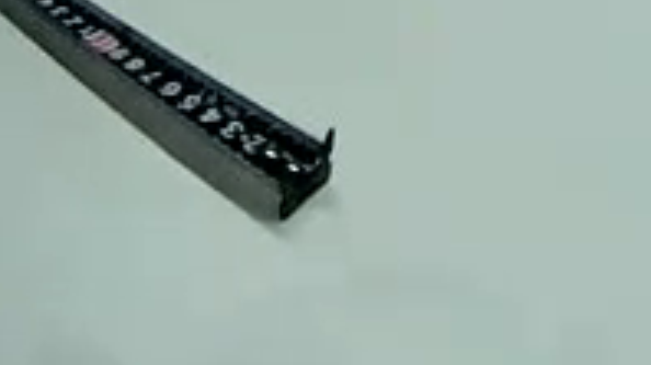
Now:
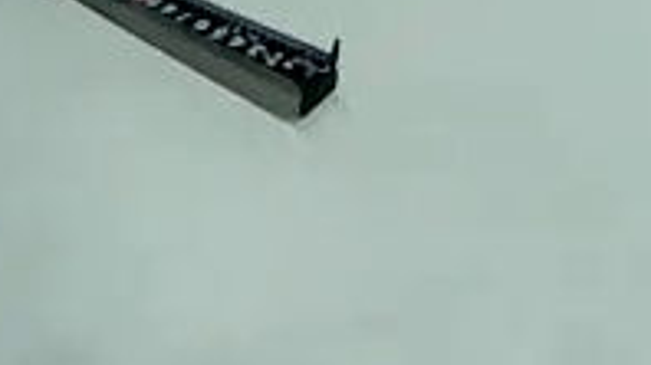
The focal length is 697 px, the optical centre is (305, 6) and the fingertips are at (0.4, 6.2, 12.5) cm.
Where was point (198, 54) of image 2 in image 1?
[166, 125]
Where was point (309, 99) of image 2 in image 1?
[293, 197]
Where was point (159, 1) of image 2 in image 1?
[125, 53]
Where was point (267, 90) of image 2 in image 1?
[243, 181]
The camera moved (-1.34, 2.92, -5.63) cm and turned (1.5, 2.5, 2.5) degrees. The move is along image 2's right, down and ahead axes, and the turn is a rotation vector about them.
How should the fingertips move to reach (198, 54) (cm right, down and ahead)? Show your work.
Same point in image 1: (166, 125)
Lens distortion: small
Corrected for the turn = (166, 125) rotated by (-1.5, -2.5, -2.5) degrees = (139, 152)
Disparity in y = 152 − 54 = 98 px
Pixels from centre = 152 − 6 = 146 px
Depth = (focal length × move down − pixels from centre × move ahead) ÷ disparity = (697 × 2.92 − 146 × (-5.63)) ÷ 98 = (2035.24 − (-821.98)) ÷ 98 = 2857.22 ÷ 98 = 29.2 cm
Right of the camera = (x − centre x) × depth ÷ focal length = (198 − 305) × 29.2 ÷ 697 = -4.5 cm
Down from the camera = (y − centre y) × depth ÷ focal length = (54 − 6) × 29.2 ÷ 697 = 2.0 cm
Offset = (right, down, depth) − fingertips = (-4.5, 2.0, 29.2) − (0.4, 6.2, 12.5) = (-4.9, -4.2, 16.7) cm
Between the fingers? no
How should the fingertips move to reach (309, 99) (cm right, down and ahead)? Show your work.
Same point in image 1: (293, 197)
Lens distortion: small
Corrected for the turn = (293, 197) rotated by (-1.5, -2.5, -2.5) degrees = (271, 218)
Disparity in y = 218 − 99 = 119 px
Pixels from centre = 218 − 6 = 212 px
Depth = (focal length × move down − pixels from centre × move ahead) ÷ disparity = (697 × 2.92 − 212 × (-5.63)) ÷ 119 = (2035.24 − (-1193.56)) ÷ 119 = 3228.8 ÷ 119 = 27.1 cm
Right of the camera = (x − centre x) × depth ÷ focal length = (309 − 305) × 27.1 ÷ 697 = 0.2 cm
Down from the camera = (y − centre y) × depth ÷ focal length = (99 − 6) × 27.1 ÷ 697 = 3.6 cm
Offset = (right, down, depth) − fingertips = (0.2, 3.6, 27.1) − (0.4, 6.2, 12.5) = (-0.2, -2.6, 14.6) cm
Between the fingers? no
